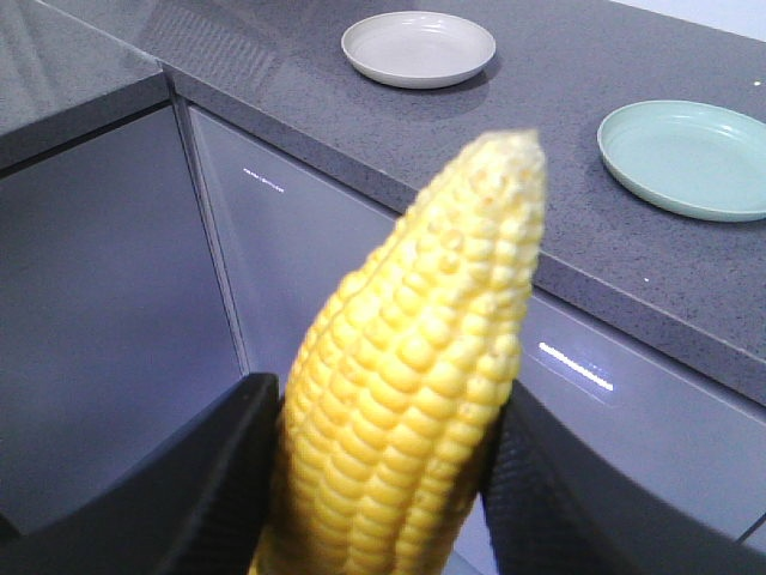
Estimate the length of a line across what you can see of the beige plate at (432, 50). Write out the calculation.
Actual size ≈ 20.5 cm
Endpoints: (342, 50), (496, 50)
Apparent size = 496 − 342 = 154 px
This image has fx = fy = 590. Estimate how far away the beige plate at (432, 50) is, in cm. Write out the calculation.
Distance = focal length × actual size / apparent size = 590 × 20.5 / 154 = 78.5 cm
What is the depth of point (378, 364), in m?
0.093
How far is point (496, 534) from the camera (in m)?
0.108
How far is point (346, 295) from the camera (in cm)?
10.6
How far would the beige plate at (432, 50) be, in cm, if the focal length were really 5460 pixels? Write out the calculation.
Distance = focal length × actual size / apparent size = 5460 × 20.5 / 154 = 726.8 cm
